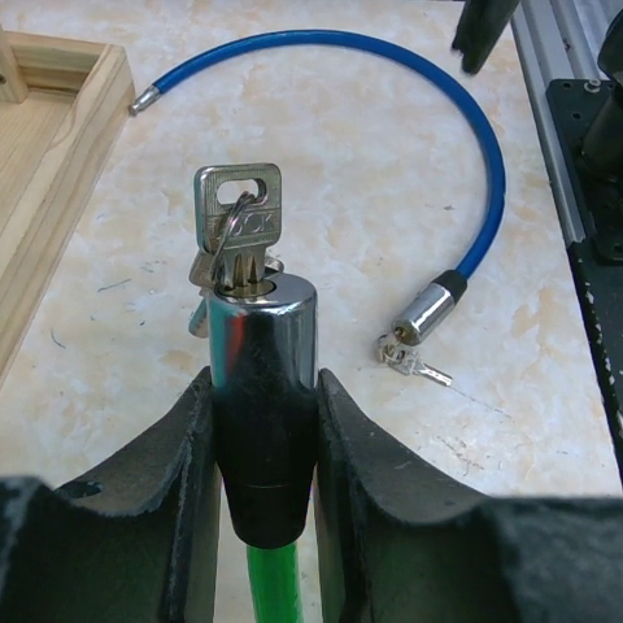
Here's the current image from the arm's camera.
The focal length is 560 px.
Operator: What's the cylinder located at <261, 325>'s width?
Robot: The cylinder located at <261, 325>: about 0.8 inches.
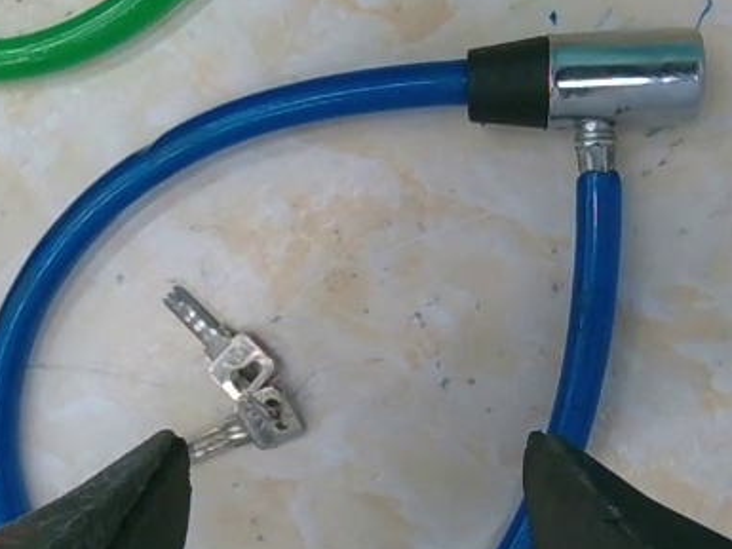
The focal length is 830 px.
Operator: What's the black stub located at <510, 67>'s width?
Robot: The black stub located at <510, 67>: about 0.8 inches.
